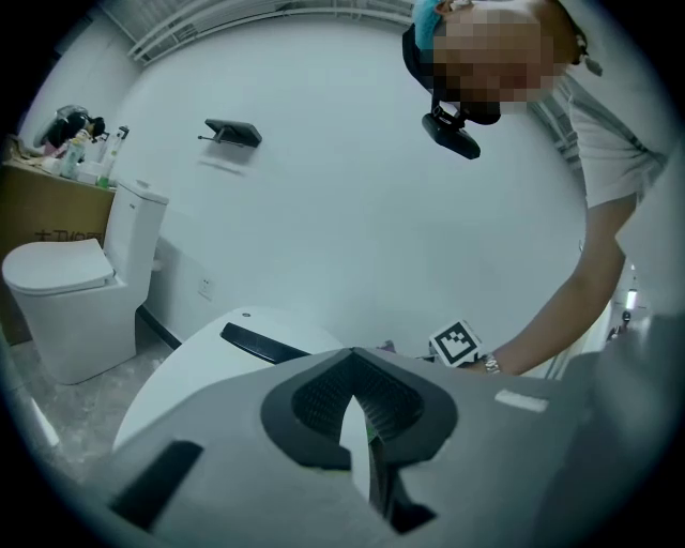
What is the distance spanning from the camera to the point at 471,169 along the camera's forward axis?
516 millimetres

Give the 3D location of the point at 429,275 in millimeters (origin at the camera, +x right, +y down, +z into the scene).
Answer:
(301, 16, 545)

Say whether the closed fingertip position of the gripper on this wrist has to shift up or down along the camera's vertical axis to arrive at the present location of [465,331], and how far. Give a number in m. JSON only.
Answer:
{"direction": "down", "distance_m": 0.062}

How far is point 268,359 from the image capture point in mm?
307

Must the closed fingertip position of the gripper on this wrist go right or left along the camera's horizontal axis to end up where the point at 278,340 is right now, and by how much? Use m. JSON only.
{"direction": "left", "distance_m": 0.167}

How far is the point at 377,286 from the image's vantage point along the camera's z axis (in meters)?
0.55

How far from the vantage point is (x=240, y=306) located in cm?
54.8

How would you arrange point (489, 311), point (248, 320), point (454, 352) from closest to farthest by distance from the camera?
1. point (454, 352)
2. point (248, 320)
3. point (489, 311)

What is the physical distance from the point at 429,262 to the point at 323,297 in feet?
1.29

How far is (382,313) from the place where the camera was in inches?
21.80

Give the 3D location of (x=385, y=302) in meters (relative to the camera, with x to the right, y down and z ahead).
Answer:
(0.138, 0.109, 0.551)

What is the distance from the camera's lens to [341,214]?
528 millimetres

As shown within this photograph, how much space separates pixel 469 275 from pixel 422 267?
0.713 ft

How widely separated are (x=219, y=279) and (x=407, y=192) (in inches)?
30.69

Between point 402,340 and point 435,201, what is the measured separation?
1.748 feet

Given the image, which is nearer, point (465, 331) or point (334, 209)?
point (465, 331)

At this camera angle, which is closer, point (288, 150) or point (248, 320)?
point (248, 320)

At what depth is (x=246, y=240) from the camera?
0.53 meters

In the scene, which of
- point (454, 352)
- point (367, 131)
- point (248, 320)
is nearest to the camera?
point (454, 352)

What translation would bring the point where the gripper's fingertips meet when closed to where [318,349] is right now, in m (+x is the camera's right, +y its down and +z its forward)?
(-0.081, 0.153, 0.287)

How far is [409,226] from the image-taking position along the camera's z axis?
0.53 metres

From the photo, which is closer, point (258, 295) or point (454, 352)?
point (454, 352)

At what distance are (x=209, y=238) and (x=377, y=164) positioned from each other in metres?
0.71

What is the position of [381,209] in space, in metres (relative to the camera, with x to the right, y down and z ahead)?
(0.121, -0.213, 0.527)

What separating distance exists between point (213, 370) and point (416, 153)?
871mm

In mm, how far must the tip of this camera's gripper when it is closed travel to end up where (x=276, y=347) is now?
304

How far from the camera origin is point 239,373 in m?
0.25
